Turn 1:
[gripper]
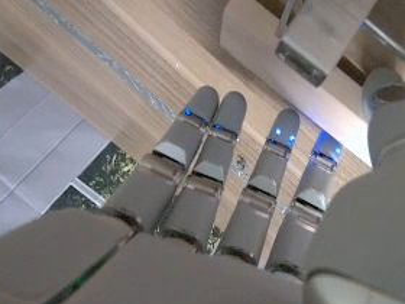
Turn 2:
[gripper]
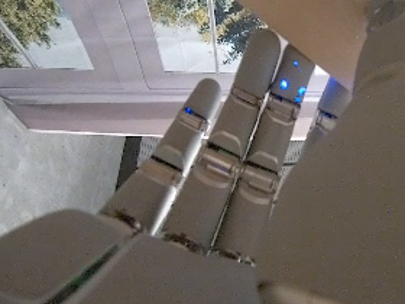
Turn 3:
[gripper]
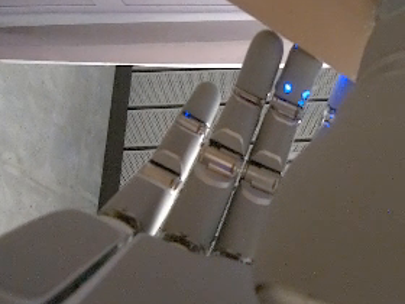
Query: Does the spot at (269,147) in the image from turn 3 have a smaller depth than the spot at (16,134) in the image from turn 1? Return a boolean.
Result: True
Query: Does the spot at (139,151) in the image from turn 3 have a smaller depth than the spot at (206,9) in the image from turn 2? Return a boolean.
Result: False
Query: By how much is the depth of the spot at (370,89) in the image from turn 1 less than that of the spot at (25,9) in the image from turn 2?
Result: 57.2 centimeters
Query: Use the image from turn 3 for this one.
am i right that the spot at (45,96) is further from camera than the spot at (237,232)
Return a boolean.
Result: True
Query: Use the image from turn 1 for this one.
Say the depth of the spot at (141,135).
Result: About 43.0 centimeters
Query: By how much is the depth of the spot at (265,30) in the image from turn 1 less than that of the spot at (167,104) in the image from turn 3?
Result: 144.4 centimeters
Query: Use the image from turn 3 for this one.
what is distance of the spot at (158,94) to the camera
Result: About 160.4 centimeters
